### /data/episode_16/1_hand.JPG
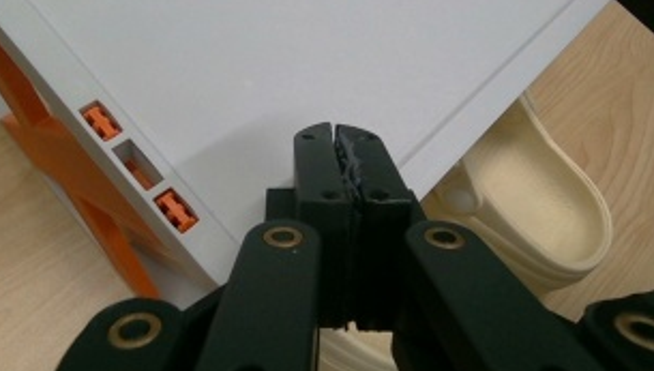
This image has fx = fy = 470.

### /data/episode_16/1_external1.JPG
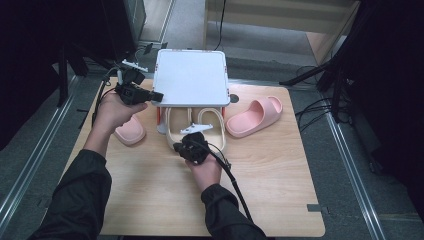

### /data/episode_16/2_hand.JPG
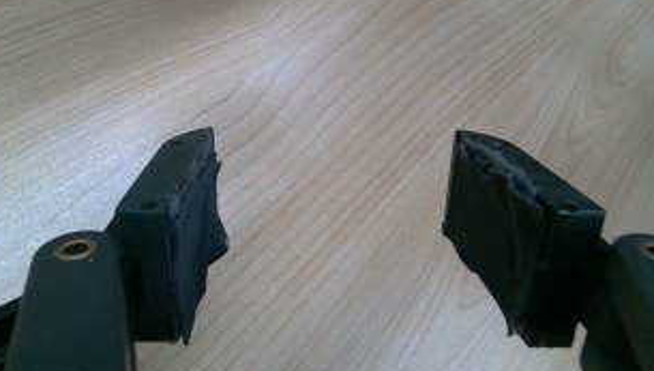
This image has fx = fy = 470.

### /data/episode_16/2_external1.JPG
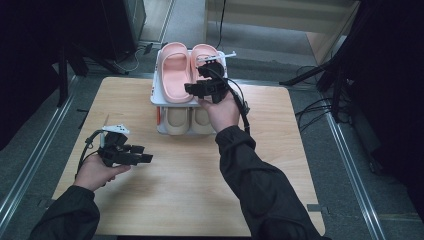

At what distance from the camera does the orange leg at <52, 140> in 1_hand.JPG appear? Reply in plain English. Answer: Around 14.7 centimeters.
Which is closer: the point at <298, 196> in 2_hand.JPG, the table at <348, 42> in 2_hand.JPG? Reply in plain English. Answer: It's the point at <298, 196> in 2_hand.JPG.
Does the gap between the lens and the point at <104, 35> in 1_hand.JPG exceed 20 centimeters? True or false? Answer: False.
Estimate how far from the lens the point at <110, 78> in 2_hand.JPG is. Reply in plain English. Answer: Somewhere near 16.2 centimeters.
